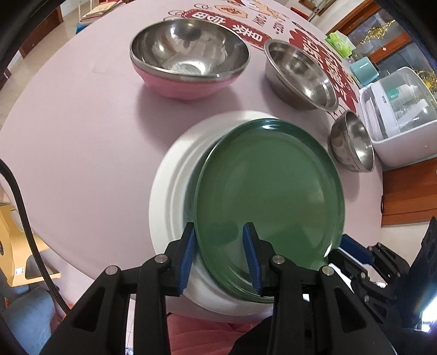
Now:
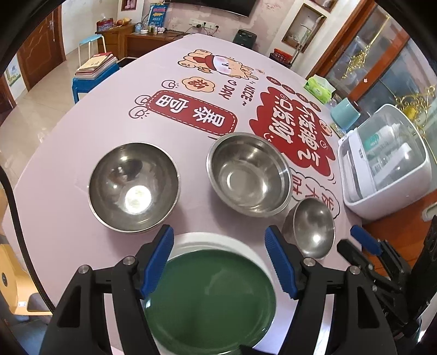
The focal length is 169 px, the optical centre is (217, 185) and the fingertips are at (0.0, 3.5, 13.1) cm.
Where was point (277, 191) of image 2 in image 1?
[323, 98]
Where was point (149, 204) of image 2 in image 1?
[206, 70]
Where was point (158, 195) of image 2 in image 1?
[217, 63]
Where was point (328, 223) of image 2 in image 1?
[367, 142]
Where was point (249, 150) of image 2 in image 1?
[293, 61]
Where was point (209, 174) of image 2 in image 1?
[271, 61]
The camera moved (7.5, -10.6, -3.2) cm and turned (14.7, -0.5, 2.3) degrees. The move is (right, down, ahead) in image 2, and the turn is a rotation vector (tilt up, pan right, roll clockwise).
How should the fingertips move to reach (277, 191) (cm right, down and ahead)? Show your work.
Same point in image 1: (323, 98)
Lens distortion: too large to triangulate
Depth ≈ 27.8 cm
Right of the camera ≈ 10.4 cm
Down from the camera ≈ 1.1 cm
Offset = (right, down, depth) - fingertips = (10.4, 1.1, 27.8) - (0.0, 3.5, 13.1) = (10.4, -2.4, 14.7) cm
Would closing now pinch that exact spot? no
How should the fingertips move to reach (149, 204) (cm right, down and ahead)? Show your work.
Same point in image 1: (206, 70)
Lens distortion: too large to triangulate
Depth ≈ 21.1 cm
Right of the camera ≈ -9.0 cm
Down from the camera ≈ 2.5 cm
Offset = (right, down, depth) - fingertips = (-9.0, 2.5, 21.1) - (0.0, 3.5, 13.1) = (-9.0, -1.0, 8.0) cm
Would closing now pinch that exact spot? no
